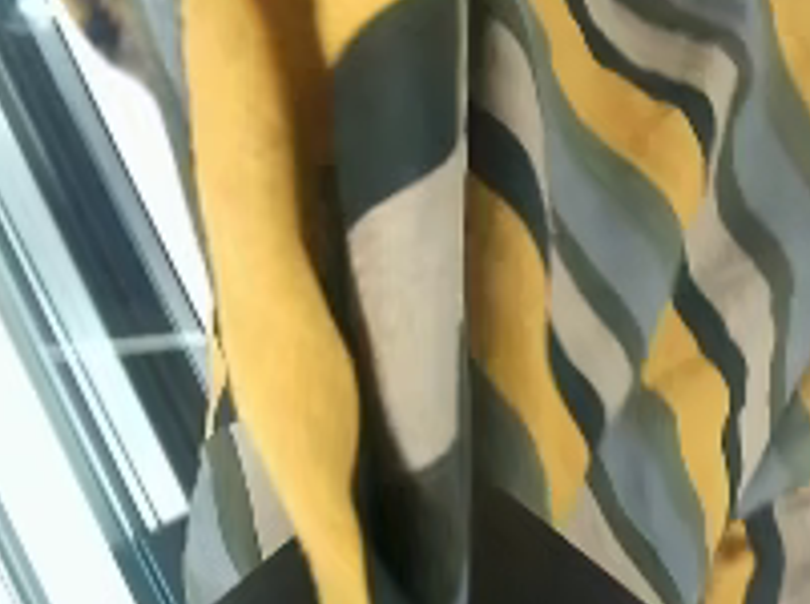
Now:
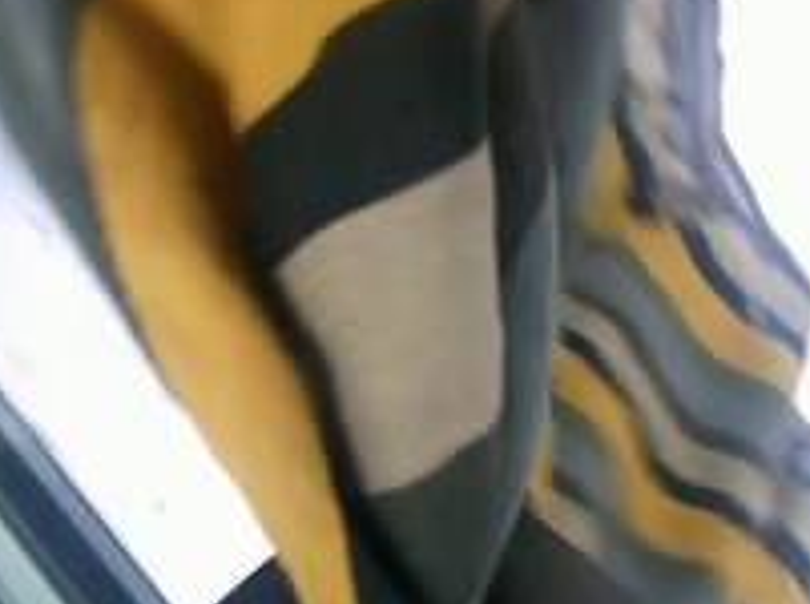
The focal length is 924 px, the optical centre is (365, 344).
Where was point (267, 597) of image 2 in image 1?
on the gripper
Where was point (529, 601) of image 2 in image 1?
on the gripper
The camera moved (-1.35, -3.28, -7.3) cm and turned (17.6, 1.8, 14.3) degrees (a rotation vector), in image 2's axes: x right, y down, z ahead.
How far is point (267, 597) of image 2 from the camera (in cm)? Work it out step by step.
Match in image 1: it moves with the camera, so can't triangulate
Depth by eye ≈ 10.8 cm
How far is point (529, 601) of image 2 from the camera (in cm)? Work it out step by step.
Match in image 1: it moves with the camera, so can't triangulate
Depth by eye ≈ 10.8 cm
